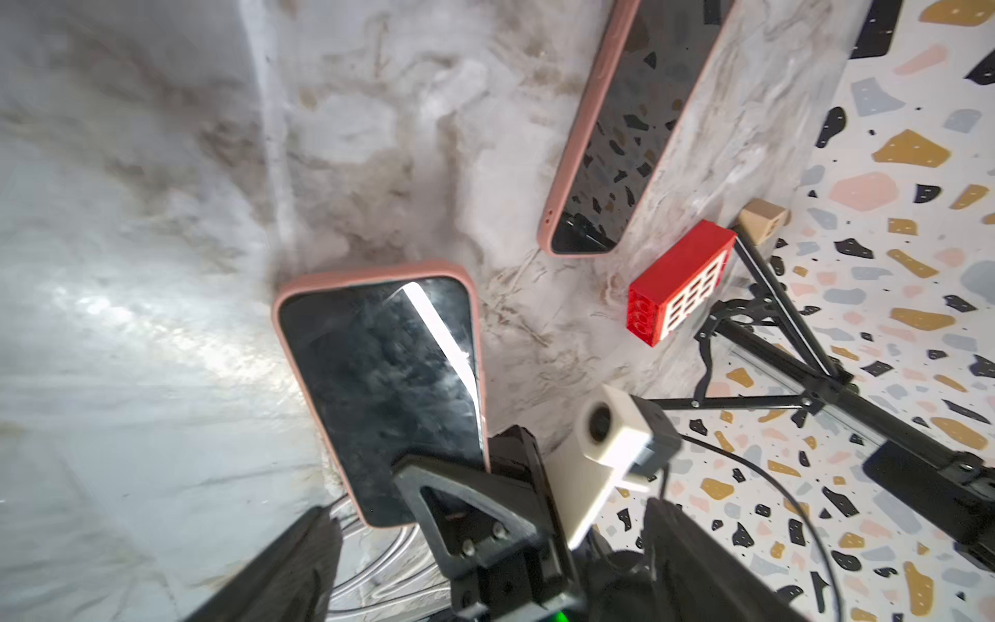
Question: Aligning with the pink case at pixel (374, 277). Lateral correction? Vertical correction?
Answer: 4 centimeters left; 5 centimeters up

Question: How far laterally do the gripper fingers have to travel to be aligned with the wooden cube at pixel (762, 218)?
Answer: 27 centimeters right

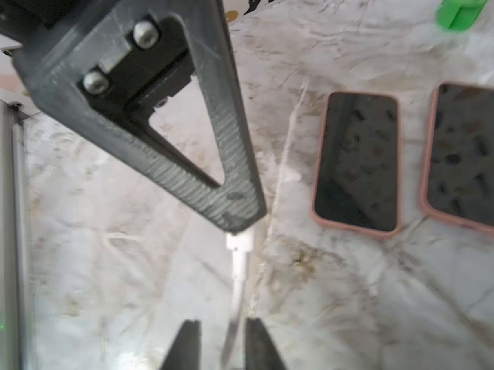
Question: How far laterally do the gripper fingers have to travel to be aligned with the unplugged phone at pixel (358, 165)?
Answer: 13 centimeters right

